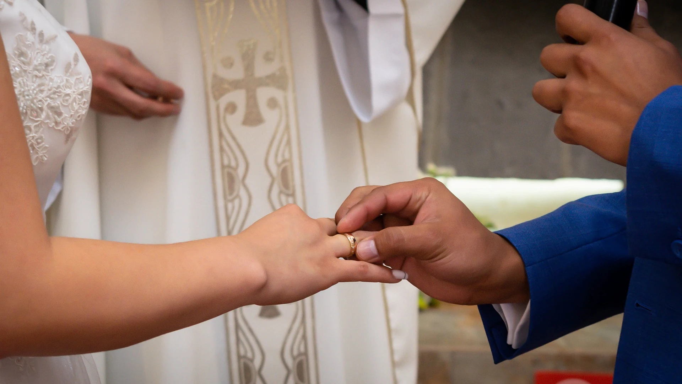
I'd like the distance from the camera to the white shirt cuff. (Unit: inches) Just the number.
28.6
